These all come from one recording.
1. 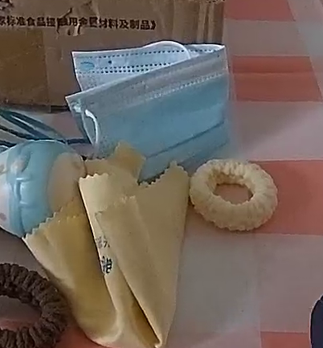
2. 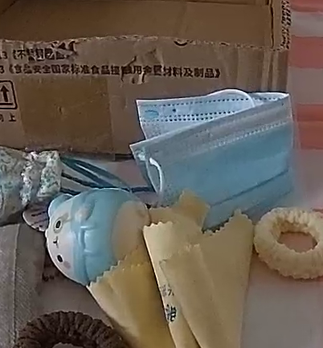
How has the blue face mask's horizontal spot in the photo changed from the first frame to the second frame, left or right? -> right
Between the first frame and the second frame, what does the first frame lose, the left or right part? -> left
